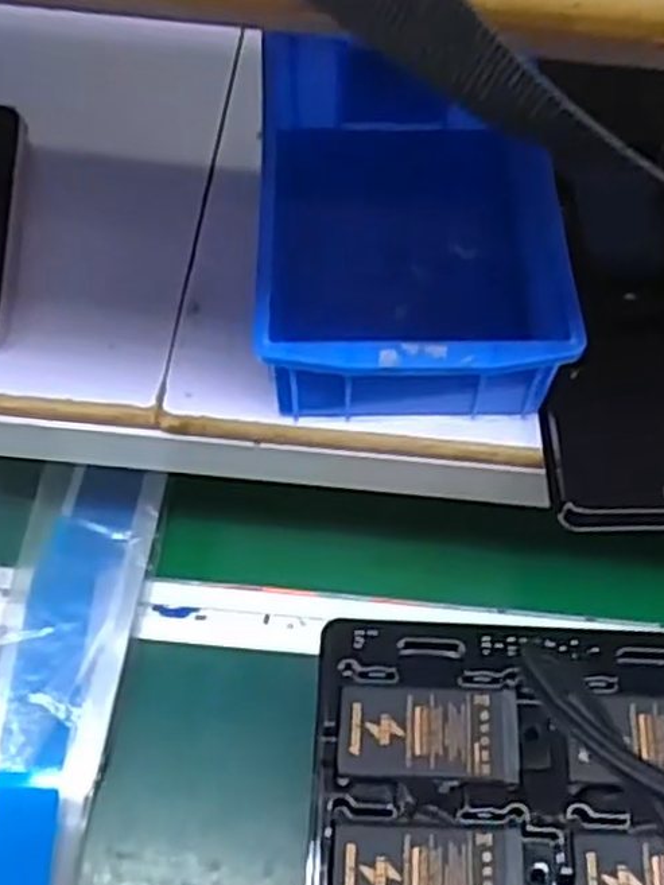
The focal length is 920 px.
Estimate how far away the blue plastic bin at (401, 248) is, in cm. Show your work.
Opposite edges: (346, 38), (346, 417)
Actual span ≈ 17.7 cm
Span in pixels = 417 - 38 = 379 px
Distance = focal length × actual span / span in pixels = 920 × 17.7 / 379 = 43.0 cm
